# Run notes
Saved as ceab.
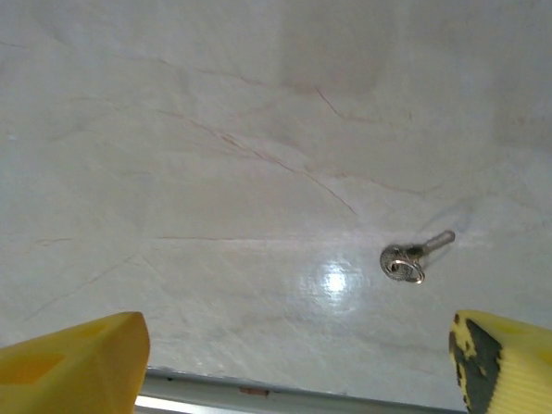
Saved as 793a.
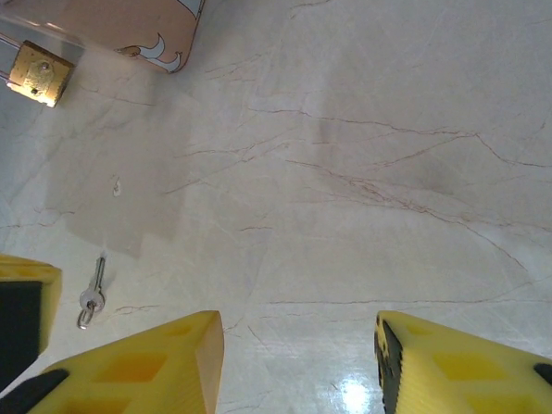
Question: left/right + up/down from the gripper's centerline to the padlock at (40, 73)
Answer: Left: 14.7 centimeters / up: 4.3 centimeters

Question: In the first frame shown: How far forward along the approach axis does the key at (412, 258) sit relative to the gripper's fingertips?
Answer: 6.3 centimeters

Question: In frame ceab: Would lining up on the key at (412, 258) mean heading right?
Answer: Yep

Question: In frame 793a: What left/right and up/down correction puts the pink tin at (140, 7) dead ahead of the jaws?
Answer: Left: 6.7 centimeters / up: 7.5 centimeters

